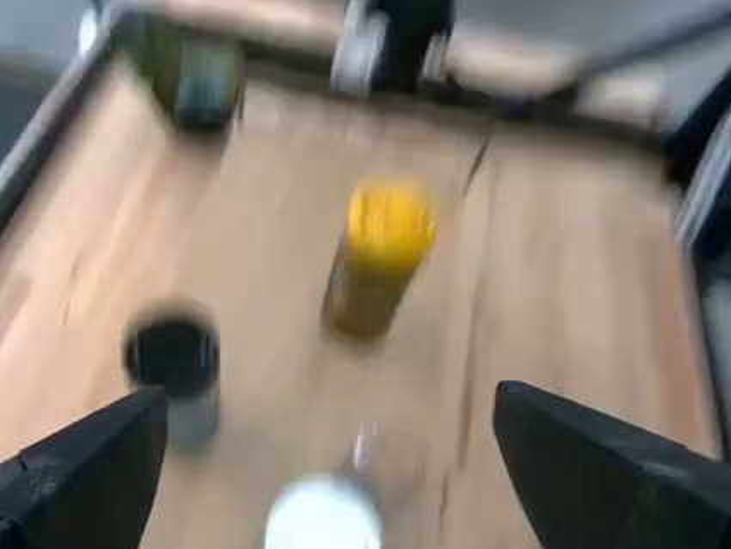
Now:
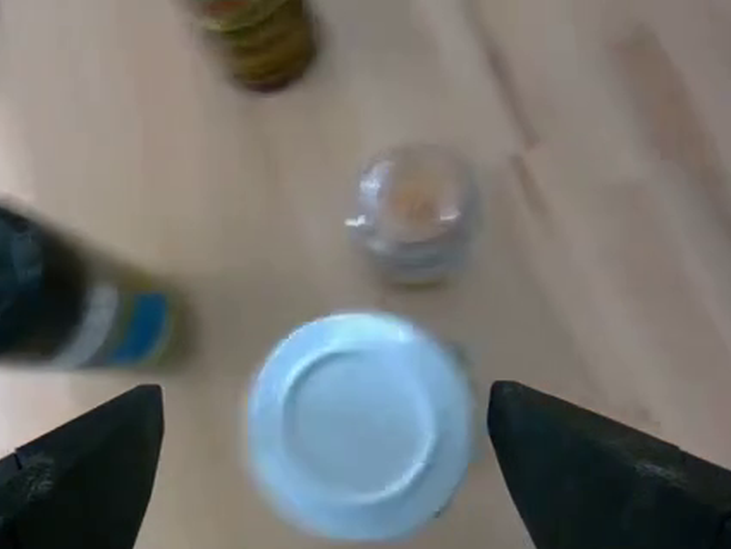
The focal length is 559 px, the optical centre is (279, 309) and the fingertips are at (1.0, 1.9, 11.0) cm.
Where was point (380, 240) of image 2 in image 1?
[358, 461]
